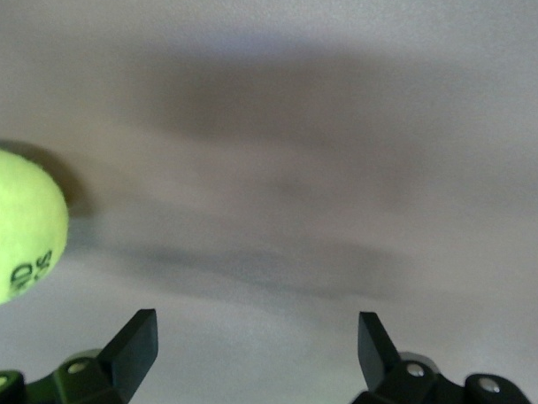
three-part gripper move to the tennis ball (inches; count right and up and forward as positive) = (-3.8, 2.2, -0.5)
